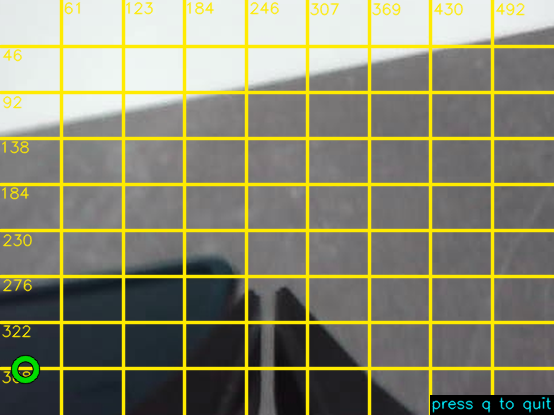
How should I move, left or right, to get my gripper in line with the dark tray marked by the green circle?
left
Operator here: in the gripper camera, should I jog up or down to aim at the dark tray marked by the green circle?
down
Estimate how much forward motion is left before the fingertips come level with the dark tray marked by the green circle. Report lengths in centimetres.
19.0cm
